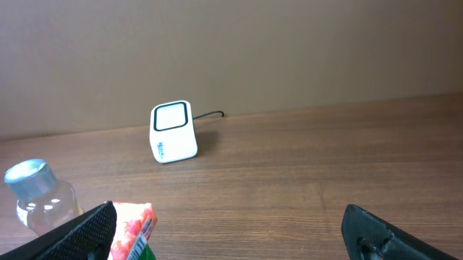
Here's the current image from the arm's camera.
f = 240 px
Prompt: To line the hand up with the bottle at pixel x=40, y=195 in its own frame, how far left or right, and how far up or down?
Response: left by 6.5 inches / down by 2.6 inches

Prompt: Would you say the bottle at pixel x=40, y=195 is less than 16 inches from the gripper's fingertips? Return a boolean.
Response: true

